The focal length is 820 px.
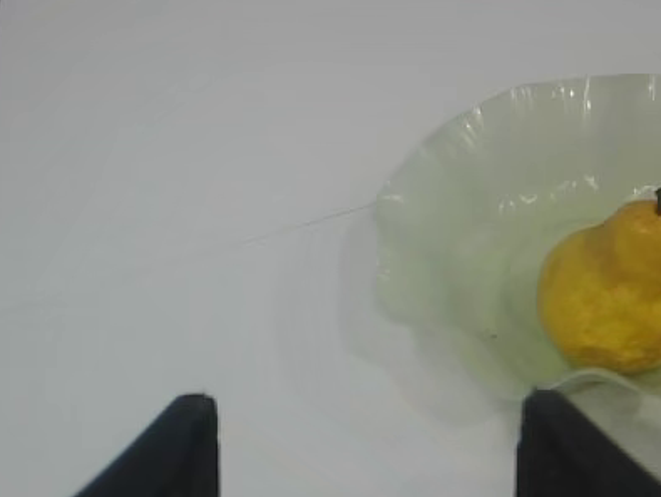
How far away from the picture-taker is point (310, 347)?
451 mm

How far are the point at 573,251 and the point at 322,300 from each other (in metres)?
0.156

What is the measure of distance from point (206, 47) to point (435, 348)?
15.48 inches

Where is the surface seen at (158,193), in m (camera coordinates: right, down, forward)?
(-0.121, -0.039, 0.582)

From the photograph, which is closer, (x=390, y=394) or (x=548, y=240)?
(x=390, y=394)

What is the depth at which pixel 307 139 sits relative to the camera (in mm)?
583

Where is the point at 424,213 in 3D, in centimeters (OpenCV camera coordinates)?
(5.1, -1.9, 44.9)

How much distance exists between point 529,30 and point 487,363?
30.8 cm

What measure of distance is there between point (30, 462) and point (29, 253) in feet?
0.572

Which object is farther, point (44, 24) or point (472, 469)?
point (44, 24)

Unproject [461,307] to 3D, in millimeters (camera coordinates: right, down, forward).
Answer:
(69, 31, 432)

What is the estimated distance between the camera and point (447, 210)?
45.8cm

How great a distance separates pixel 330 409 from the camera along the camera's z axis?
0.419 meters

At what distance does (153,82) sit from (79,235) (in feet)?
0.578

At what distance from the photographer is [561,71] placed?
0.565 metres

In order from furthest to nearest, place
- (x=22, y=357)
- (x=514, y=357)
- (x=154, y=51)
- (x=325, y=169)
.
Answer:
(x=154, y=51)
(x=325, y=169)
(x=22, y=357)
(x=514, y=357)

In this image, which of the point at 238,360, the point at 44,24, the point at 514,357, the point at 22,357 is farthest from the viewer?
the point at 44,24

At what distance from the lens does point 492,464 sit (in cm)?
37.5

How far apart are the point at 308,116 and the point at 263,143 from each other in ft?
0.129

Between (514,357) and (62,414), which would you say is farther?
(62,414)

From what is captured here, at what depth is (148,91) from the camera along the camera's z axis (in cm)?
68.2

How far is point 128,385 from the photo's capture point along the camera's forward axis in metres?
0.466

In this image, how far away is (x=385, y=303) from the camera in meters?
0.393
